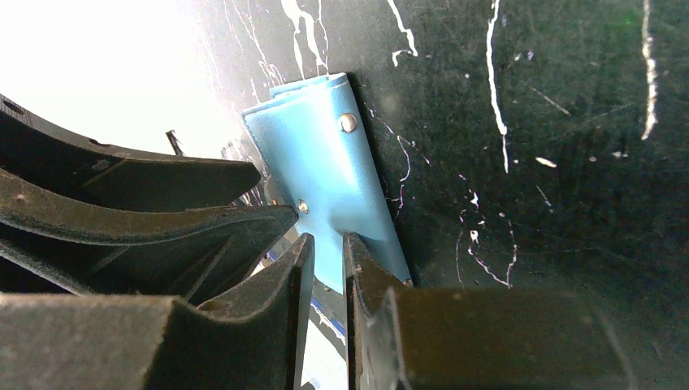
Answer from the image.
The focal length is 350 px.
In three-dimensional space, how far apart are the spot at (65,80) and the spot at (455,266) (m)? Digits only.
=> 0.692
Please tell me the depth of the spot at (433,132) as seen from the camera. (in m) Digits only.
=> 0.102
Tell me how far into the scene the spot at (455,266) sits, measured from the camera. (in m) Digits only.
=> 0.123
what is distance of the spot at (593,181) to the camera
(in m) Digits only.
=> 0.071
Need the closer of the spot at (507,21) and the spot at (605,339) to the camera.
=> spot at (605,339)
Is the distance from the camera to the spot at (127,196) smaller than the distance from the camera to the spot at (65,80)? Answer yes or no.
=> yes
Checking: how far is the spot at (433,132) from the spot at (507,21) (m)? Digits only.
=> 0.036
